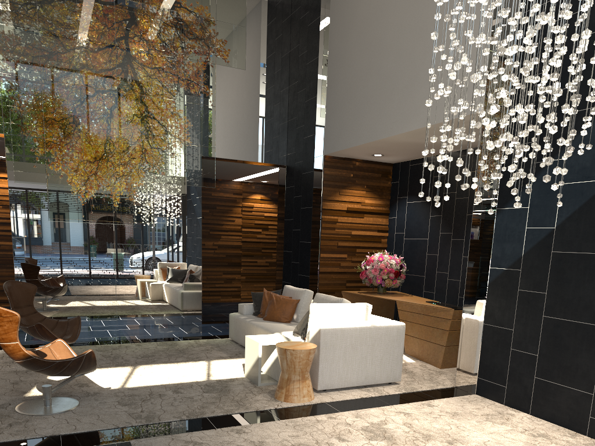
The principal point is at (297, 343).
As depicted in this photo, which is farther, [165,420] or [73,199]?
[73,199]

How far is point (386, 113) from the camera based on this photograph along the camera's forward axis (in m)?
6.24

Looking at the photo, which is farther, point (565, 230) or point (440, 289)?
point (440, 289)

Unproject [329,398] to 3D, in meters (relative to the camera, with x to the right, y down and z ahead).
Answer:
(0.31, 0.53, 4.85)

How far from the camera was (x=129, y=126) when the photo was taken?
6829 millimetres

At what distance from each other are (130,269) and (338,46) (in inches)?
180

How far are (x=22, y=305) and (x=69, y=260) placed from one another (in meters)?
2.08

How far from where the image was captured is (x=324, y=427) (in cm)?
407

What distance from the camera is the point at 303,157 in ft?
27.3

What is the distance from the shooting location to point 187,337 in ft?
25.0

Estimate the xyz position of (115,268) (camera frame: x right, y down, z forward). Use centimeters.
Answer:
(-290, -120, 797)

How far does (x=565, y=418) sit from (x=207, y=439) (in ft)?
9.87

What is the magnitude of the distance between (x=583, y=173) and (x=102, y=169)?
5.74m

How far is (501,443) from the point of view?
3871mm

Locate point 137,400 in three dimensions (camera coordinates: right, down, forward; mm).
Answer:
(-1457, 520, 4561)

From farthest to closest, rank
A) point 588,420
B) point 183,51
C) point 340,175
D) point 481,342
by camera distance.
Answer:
point 340,175, point 183,51, point 481,342, point 588,420

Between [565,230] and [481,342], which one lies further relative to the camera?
[481,342]

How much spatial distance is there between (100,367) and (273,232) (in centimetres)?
733

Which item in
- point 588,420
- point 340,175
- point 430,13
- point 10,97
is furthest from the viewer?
point 340,175

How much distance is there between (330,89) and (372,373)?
15.2 ft

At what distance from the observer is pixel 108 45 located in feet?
21.4

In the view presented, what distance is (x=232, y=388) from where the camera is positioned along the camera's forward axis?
5050 mm

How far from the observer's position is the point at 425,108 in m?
5.62
